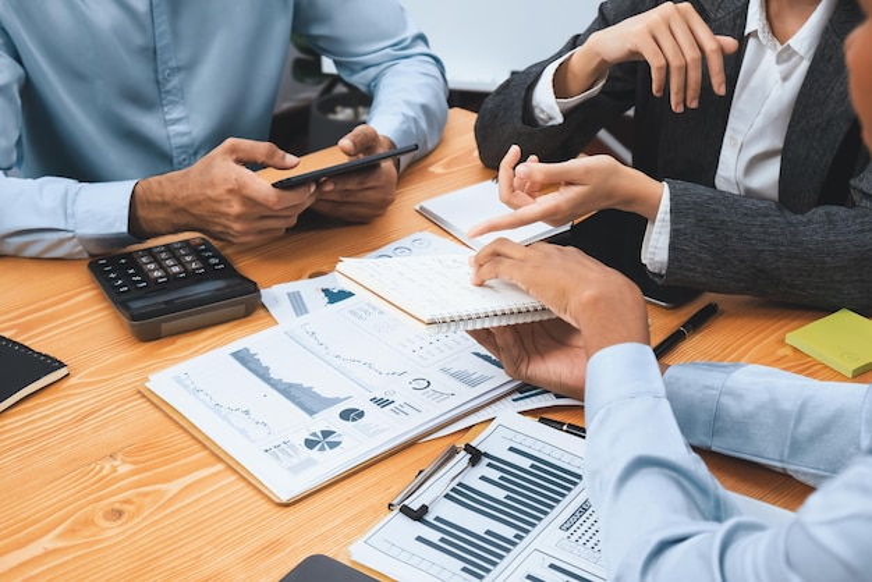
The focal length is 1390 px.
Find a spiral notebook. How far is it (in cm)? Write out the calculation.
Position in the image: (442, 291)
Endpoints: (336, 269), (553, 316)
Size in the image = sqrt((553 - 336)^2 + (316 - 269)^2) = 222 px
Physical size ≈ 17.7 cm
Distance from the camera = focal length * physical size / size in the image = 1390 * 17.7 / 222 = 110.8 cm
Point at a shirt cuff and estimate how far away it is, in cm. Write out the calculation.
Position in the image: (658, 237)
Endpoints: (652, 272), (666, 184)
Size in the image = sqrt((666 - 652)^2 + (272 - 184)^2) = 89 px
Physical size ≈ 7.9 cm
Distance from the camera = focal length * physical size / size in the image = 1390 * 7.9 / 89 = 123.4 cm
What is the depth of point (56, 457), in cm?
104.9
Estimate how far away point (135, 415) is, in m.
1.089
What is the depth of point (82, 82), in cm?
151.5
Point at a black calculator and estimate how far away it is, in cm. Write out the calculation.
Position in the image: (174, 287)
Endpoints: (96, 280), (259, 293)
Size in the image = sqrt((259 - 96)^2 + (293 - 280)^2) = 164 px
Physical size ≈ 14.2 cm
Distance from the camera = focal length * physical size / size in the image = 1390 * 14.2 / 164 = 120.4 cm
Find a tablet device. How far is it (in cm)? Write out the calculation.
Position in the image: (341, 167)
Endpoints: (273, 187), (417, 146)
Size in the image = sqrt((417 - 273)^2 + (187 - 146)^2) = 150 px
Physical size ≈ 13.9 cm
Distance from the camera = focal length * physical size / size in the image = 1390 * 13.9 / 150 = 128.8 cm
